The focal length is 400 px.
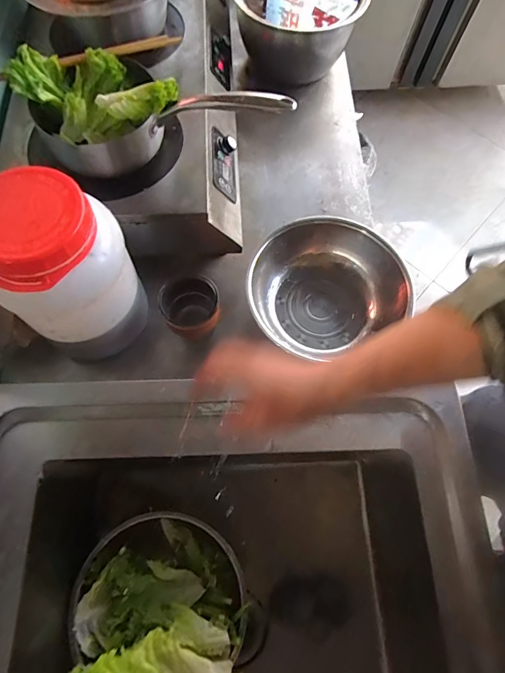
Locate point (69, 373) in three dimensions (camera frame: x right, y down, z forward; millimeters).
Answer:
(-299, 60, 652)

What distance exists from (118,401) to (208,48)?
66.1 cm

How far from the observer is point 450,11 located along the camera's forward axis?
4.658 feet

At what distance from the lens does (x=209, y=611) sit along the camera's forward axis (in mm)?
620

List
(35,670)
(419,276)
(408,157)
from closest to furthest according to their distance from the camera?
(35,670), (419,276), (408,157)

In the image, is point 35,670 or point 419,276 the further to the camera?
point 419,276

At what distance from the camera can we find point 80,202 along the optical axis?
1.459 ft

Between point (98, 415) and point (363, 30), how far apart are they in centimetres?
166.6

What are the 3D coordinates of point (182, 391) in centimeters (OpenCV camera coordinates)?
(-9.8, 7.5, 55.8)

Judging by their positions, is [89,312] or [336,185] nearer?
[89,312]

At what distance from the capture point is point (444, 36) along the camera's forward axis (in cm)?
150.6

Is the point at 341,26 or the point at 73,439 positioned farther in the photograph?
the point at 341,26

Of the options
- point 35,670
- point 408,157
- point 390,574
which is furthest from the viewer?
point 408,157

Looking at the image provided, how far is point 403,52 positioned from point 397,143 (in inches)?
13.46

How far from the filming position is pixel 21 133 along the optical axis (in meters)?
0.61

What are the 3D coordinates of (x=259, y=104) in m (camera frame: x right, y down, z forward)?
(0.009, -0.312, 0.527)

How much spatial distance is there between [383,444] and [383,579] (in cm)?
31.4

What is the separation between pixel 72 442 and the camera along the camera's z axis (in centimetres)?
53.1

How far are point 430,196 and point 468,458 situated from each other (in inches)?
62.93

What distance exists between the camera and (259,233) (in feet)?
2.47

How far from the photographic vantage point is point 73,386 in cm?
55.7

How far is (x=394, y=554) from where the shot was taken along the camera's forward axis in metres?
0.71

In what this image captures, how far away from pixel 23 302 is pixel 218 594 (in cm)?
52.3
